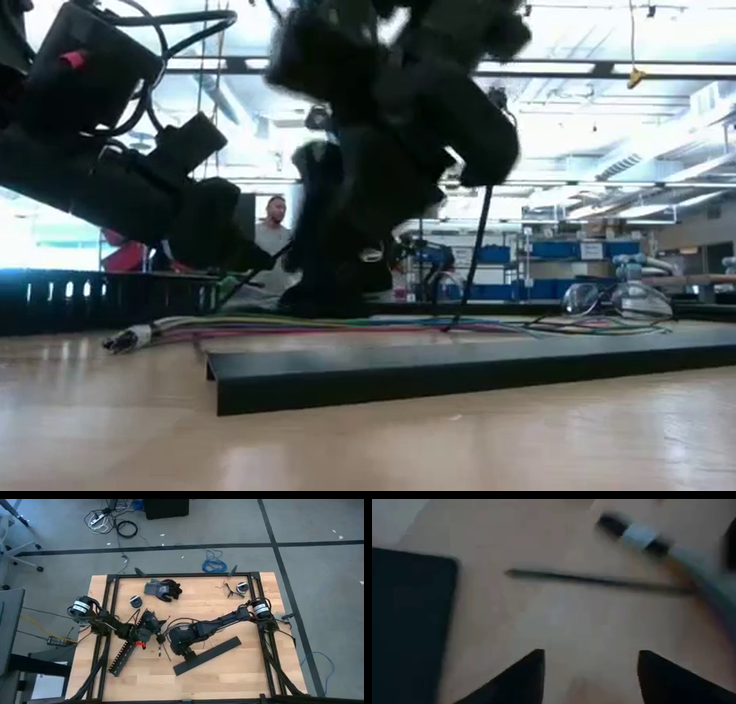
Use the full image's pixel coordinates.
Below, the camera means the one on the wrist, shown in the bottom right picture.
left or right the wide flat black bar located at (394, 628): Left.
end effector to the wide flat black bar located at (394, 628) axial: 35 mm.
